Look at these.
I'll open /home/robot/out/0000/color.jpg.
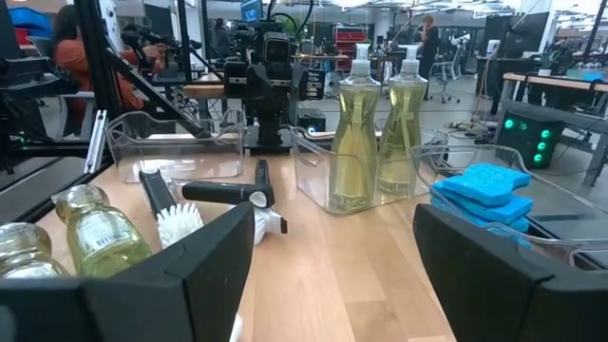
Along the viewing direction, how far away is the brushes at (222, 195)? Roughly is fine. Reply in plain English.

The depth of the brushes at (222, 195) is 18 inches.

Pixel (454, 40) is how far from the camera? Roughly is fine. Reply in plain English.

Pixel (454, 40) is at a depth of 165 inches.

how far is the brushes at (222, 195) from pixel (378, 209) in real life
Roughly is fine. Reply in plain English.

The 3D distance between pixel (378, 209) and the brushes at (222, 195) comes to 10 inches.

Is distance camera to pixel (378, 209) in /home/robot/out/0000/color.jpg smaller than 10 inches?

No.

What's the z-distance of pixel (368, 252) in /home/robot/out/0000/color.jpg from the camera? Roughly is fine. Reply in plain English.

From the lens, pixel (368, 252) in /home/robot/out/0000/color.jpg is about 16 inches away.

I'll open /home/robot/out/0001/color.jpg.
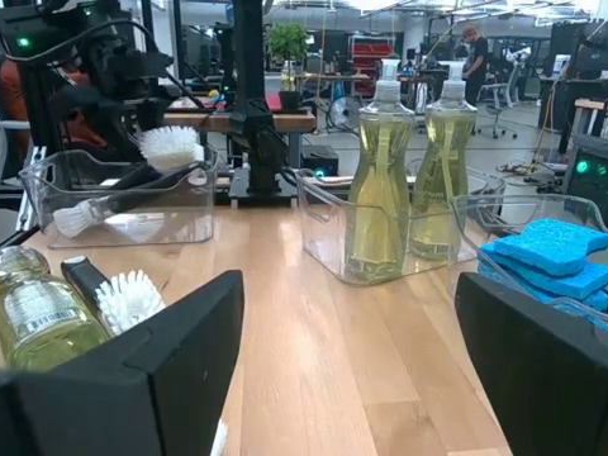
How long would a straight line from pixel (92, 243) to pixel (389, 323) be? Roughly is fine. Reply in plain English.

Going straight from pixel (92, 243) to pixel (389, 323) covers 17 inches.

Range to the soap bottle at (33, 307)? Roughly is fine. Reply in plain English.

From where the picture was taken, the soap bottle at (33, 307) is about 13 inches away.

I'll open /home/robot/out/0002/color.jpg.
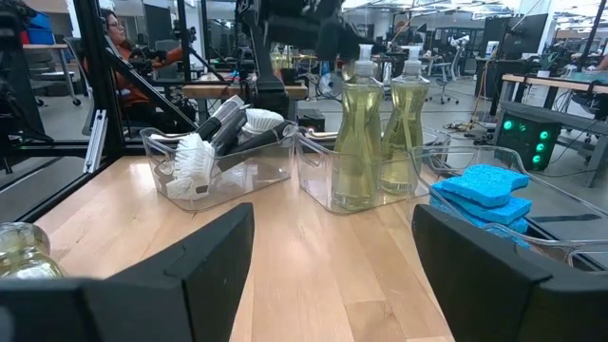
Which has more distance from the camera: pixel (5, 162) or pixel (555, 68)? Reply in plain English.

Depth comparison of pixel (555, 68) and pixel (5, 162): the farther is pixel (555, 68).

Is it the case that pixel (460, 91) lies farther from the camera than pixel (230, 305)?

Yes.

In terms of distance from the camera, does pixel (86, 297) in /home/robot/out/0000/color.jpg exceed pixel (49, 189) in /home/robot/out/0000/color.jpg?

No.

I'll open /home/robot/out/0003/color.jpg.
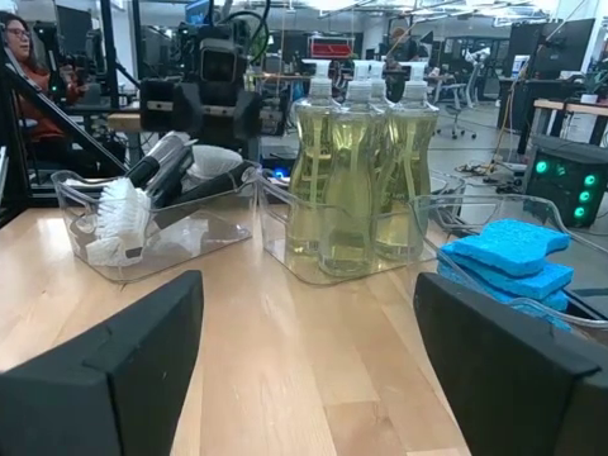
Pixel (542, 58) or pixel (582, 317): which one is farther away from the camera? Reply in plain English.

Ranking pixel (542, 58) and pixel (582, 317) by depth, the farther comes out as pixel (542, 58).

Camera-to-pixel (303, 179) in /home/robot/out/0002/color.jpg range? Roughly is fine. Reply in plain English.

The distance between the lens and pixel (303, 179) in /home/robot/out/0002/color.jpg is 23 inches.

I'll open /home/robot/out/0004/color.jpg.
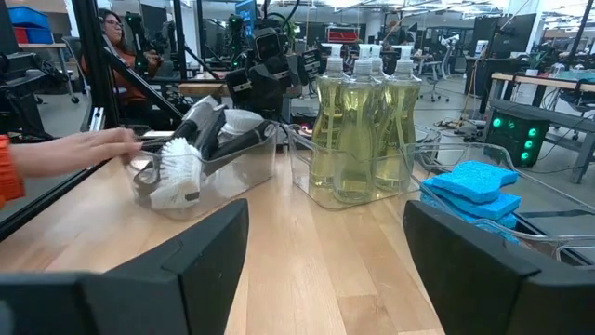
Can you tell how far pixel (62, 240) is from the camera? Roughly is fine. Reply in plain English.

Measured from the camera, pixel (62, 240) is 16 inches away.

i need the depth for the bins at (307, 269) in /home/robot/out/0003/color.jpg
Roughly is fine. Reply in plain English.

The camera sees the bins at (307, 269) in /home/robot/out/0003/color.jpg at a depth of 20 inches.

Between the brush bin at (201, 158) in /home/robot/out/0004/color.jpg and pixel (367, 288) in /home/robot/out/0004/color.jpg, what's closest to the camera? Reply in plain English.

Of the brush bin at (201, 158) in /home/robot/out/0004/color.jpg and pixel (367, 288) in /home/robot/out/0004/color.jpg, the one in front from the camera's view is pixel (367, 288) in /home/robot/out/0004/color.jpg.

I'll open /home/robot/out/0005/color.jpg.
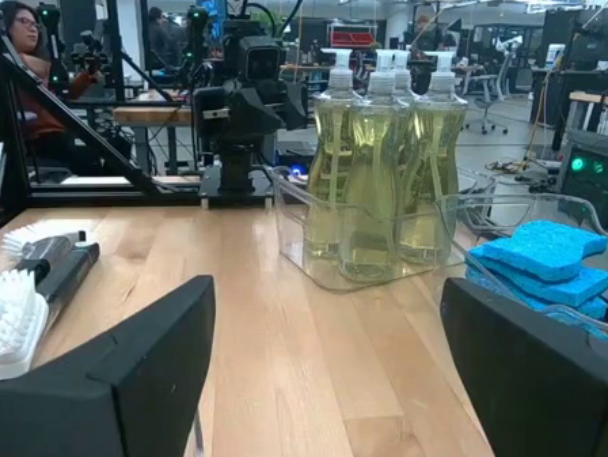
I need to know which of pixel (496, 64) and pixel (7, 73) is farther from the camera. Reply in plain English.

Checking pixel (496, 64) against pixel (7, 73), the farther from the camera turns out to be pixel (496, 64).

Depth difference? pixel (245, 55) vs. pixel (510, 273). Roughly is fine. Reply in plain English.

Taking pixel (510, 273) as the reference, pixel (245, 55) is farther away by 6 inches.

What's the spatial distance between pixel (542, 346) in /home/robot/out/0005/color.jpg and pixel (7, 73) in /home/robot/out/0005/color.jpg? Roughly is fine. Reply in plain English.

Pixel (7, 73) in /home/robot/out/0005/color.jpg lies at a distance from pixel (542, 346) in /home/robot/out/0005/color.jpg of about 31 inches.

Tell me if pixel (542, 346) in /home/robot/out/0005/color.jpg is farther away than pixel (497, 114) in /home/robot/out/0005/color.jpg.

No.

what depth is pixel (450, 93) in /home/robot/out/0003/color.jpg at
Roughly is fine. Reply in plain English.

The z-distance from the camera to pixel (450, 93) in /home/robot/out/0003/color.jpg is 162 inches.

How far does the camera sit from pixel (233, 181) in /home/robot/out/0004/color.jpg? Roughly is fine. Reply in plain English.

Pixel (233, 181) in /home/robot/out/0004/color.jpg lies at roughly 21 inches from the camera.

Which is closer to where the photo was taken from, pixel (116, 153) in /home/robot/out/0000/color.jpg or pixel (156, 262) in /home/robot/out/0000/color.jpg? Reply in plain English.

Between pixel (116, 153) in /home/robot/out/0000/color.jpg and pixel (156, 262) in /home/robot/out/0000/color.jpg, the lens is nearest to pixel (156, 262) in /home/robot/out/0000/color.jpg.

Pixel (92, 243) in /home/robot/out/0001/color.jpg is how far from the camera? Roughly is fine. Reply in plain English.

The z-distance from the camera to pixel (92, 243) in /home/robot/out/0001/color.jpg is 24 inches.

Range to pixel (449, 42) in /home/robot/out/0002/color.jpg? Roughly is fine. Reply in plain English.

Looking through the camera, pixel (449, 42) in /home/robot/out/0002/color.jpg is about 164 inches away.

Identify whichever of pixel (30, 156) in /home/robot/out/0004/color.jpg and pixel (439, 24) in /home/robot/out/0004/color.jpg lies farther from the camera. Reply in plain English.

Looking at pixel (30, 156) in /home/robot/out/0004/color.jpg and pixel (439, 24) in /home/robot/out/0004/color.jpg, the one further back is pixel (439, 24) in /home/robot/out/0004/color.jpg.

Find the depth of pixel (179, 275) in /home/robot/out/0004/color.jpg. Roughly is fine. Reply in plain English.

Pixel (179, 275) in /home/robot/out/0004/color.jpg lies at roughly 2 inches from the camera.

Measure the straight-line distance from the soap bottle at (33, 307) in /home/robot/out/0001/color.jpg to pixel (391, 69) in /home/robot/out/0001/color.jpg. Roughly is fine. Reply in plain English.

The real-world distance between the soap bottle at (33, 307) in /home/robot/out/0001/color.jpg and pixel (391, 69) in /home/robot/out/0001/color.jpg is approximately 16 inches.

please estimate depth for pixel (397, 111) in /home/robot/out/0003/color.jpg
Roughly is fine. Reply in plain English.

Pixel (397, 111) in /home/robot/out/0003/color.jpg lies at roughly 20 inches from the camera.

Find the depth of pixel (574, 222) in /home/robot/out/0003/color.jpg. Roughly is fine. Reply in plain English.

Pixel (574, 222) in /home/robot/out/0003/color.jpg lies at roughly 117 inches from the camera.

